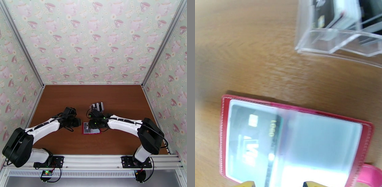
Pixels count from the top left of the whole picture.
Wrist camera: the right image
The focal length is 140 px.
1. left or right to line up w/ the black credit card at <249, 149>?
left
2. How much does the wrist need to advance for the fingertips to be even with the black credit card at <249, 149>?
5.5 centimeters
